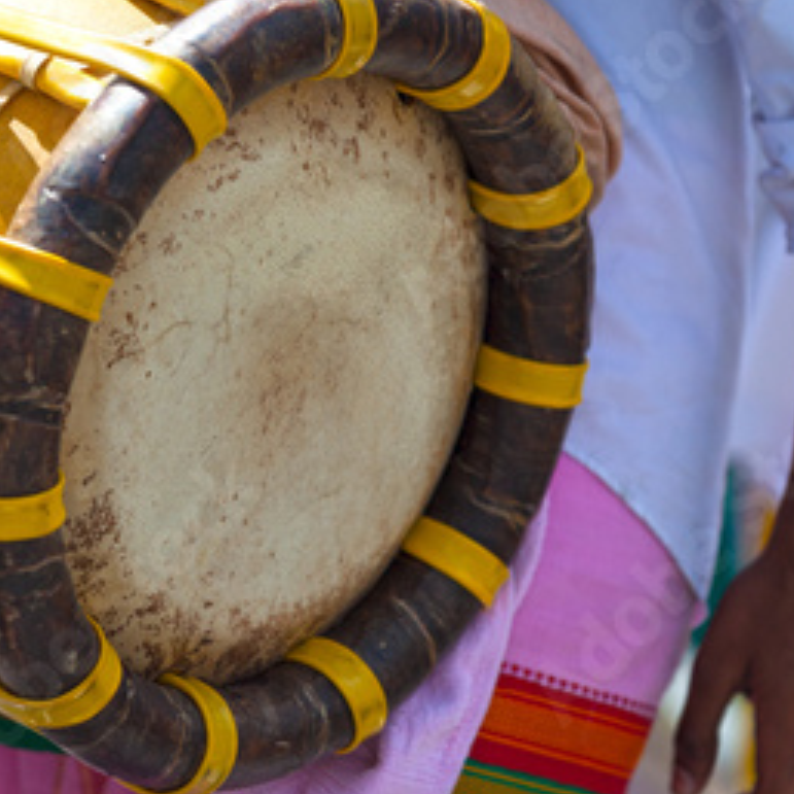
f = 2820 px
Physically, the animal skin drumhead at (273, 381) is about 0.225 metres in length.
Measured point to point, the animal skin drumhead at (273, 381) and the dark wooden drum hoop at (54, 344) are 0.126 metres apart.
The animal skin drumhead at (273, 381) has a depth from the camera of 1.018 metres.
